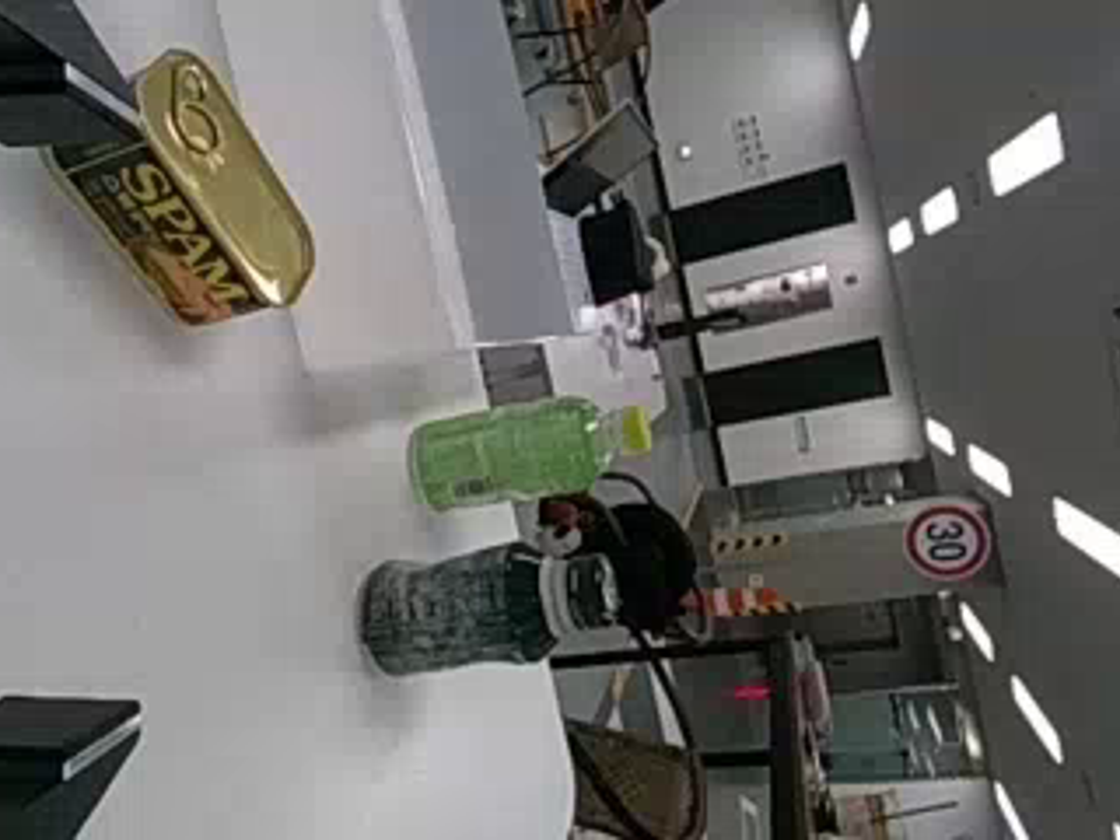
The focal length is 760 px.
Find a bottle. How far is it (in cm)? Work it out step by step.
Pixel: (516, 453)
Endpoints: (411, 469), (649, 432)
Apparent size = sqrt((649 - 411)^2 + (469 - 432)^2) = 241 px
Actual size ≈ 15.5 cm
Depth = focal length * actual size / apparent size = 760 * 15.5 / 241 = 48.9 cm
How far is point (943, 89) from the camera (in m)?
5.654
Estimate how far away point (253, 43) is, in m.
0.397
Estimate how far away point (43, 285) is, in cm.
26.5
